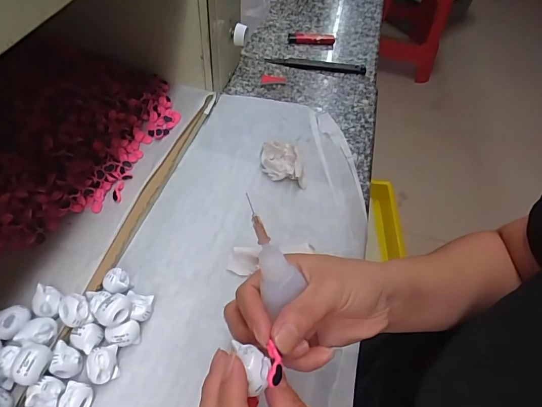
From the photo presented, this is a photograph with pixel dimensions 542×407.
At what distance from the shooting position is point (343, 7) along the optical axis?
0.80m

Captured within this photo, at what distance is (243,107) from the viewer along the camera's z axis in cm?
50.3

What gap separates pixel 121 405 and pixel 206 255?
13.7 cm

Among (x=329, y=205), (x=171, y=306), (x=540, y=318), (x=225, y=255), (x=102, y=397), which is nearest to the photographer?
(x=540, y=318)

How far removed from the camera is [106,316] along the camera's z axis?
0.927 feet

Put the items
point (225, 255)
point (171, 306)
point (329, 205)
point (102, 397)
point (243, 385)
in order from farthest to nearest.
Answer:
point (329, 205), point (225, 255), point (171, 306), point (102, 397), point (243, 385)

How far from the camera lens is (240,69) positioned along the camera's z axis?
567 mm

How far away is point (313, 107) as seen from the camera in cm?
52.5

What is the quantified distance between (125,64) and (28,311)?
32.1 cm

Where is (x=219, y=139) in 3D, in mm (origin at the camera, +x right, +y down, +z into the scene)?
(-63, -79, 459)

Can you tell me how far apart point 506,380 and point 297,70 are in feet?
1.59

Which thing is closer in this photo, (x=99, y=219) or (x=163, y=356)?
(x=163, y=356)

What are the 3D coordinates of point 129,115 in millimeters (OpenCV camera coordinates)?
(-163, -102, 427)

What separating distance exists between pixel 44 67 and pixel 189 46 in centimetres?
17.3

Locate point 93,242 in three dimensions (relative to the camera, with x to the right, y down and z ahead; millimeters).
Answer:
(-163, 35, 341)

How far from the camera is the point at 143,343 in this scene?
30.3 centimetres

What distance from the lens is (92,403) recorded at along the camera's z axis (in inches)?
10.69

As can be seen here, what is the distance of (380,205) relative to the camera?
1.46 metres

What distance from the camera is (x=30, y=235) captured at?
33.4 centimetres

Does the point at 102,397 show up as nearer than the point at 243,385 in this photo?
No

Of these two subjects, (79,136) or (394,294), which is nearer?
(394,294)

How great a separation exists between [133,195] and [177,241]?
67mm

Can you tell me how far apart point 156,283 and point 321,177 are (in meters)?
0.22
